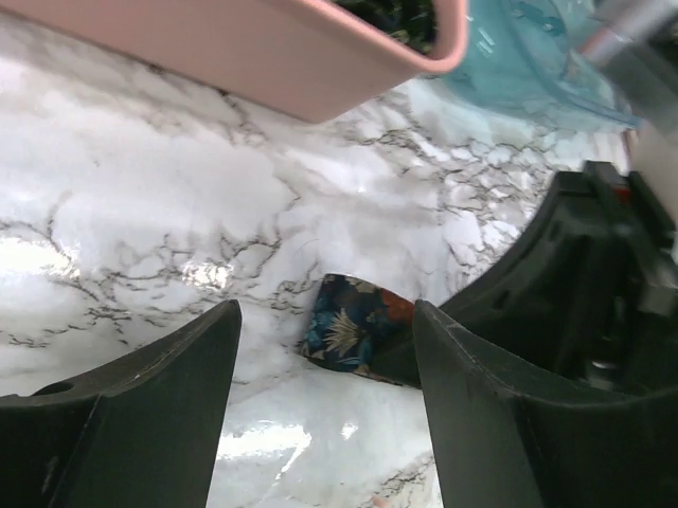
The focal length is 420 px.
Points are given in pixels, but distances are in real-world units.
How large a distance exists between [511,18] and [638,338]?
172mm

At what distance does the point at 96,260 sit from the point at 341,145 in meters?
0.14

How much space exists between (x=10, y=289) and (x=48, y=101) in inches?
2.85

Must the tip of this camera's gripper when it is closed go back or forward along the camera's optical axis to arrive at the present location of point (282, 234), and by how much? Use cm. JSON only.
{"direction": "forward", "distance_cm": 6.0}

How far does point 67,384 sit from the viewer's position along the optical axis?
3.07 inches

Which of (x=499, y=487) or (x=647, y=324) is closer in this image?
(x=499, y=487)

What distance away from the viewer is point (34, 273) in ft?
0.49

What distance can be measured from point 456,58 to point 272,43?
74 millimetres

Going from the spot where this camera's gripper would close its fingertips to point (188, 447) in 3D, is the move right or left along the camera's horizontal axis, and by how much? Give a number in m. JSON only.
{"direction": "left", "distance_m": 0.032}

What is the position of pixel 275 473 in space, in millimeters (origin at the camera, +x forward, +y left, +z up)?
(193, 31, -101)

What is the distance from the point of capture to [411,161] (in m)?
0.27

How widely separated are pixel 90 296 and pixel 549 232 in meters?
0.17

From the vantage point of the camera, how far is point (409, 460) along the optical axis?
0.24 meters

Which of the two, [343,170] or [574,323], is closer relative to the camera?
[574,323]

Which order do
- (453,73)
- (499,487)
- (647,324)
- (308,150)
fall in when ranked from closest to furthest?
(499,487) → (647,324) → (308,150) → (453,73)

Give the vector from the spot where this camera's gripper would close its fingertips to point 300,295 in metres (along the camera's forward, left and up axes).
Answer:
(0.063, 0.015, 0.000)

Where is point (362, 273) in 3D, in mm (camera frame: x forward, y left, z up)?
(237, -12, -8)

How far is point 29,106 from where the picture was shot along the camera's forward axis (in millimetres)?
153

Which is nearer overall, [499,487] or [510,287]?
[499,487]

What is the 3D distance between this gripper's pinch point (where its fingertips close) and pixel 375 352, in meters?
0.06

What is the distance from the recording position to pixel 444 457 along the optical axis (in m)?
0.11

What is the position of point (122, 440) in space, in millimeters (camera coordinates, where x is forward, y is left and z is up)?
(72, 39, -32)

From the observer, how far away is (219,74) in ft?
0.59

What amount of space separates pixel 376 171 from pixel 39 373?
19.1 cm

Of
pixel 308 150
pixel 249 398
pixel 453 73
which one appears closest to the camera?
pixel 249 398

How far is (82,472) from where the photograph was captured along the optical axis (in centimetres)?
6.2

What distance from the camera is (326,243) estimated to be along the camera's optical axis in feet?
0.74
